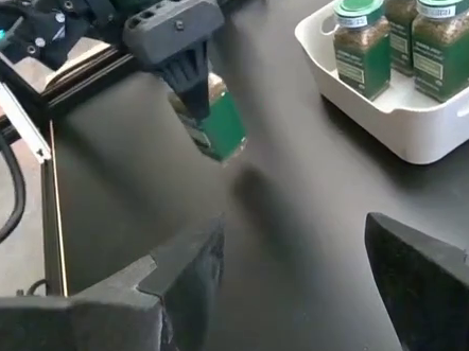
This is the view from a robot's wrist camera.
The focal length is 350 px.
<question>Which side, left or right, should the arm veer to avoid clipping the glossy round green lid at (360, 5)?</question>
<answer>Left</answer>
<question>Suppose the robot wants the glossy round green lid to leave its view as fast as possible. Should it rotate the camera right or left?</question>
<answer>Left</answer>
